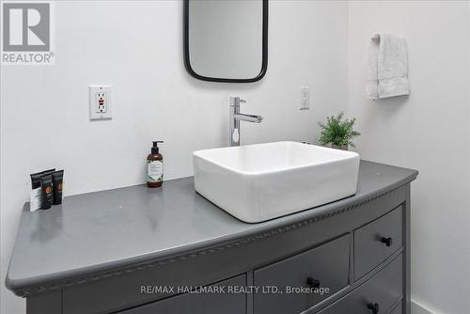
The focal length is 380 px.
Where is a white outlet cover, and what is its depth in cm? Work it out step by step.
Position in the image: (100, 102)
Edges: (100, 85), (101, 119)
Apparent size = sqrt((101 - 100)**2 + (119 - 85)**2) = 34 px
Actual size ~ 11.8 cm
Depth = focal length * actual size / apparent size = 380 * 11.8 / 34 = 131.9 cm
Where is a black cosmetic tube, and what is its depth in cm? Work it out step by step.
Position in the image: (57, 186)
Edges: (56, 204), (58, 170)
Apparent size = sqrt((58 - 56)**2 + (204 - 170)**2) = 34 px
Actual size ~ 10.5 cm
Depth = focal length * actual size / apparent size = 380 * 10.5 / 34 = 117.4 cm
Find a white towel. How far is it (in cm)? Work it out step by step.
Position in the image: (387, 67)
Edges: (386, 97), (388, 35)
Apparent size = sqrt((388 - 386)**2 + (97 - 35)**2) = 62 px
Actual size ~ 27.6 cm
Depth = focal length * actual size / apparent size = 380 * 27.6 / 62 = 169.2 cm
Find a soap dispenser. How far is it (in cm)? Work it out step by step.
Position in the image: (154, 166)
Edges: (153, 187), (156, 141)
Apparent size = sqrt((156 - 153)**2 + (187 - 141)**2) = 46 px
Actual size ~ 16.5 cm
Depth = focal length * actual size / apparent size = 380 * 16.5 / 46 = 136.3 cm
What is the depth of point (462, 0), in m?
1.514
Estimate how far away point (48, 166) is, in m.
1.216
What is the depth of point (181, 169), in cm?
148.3
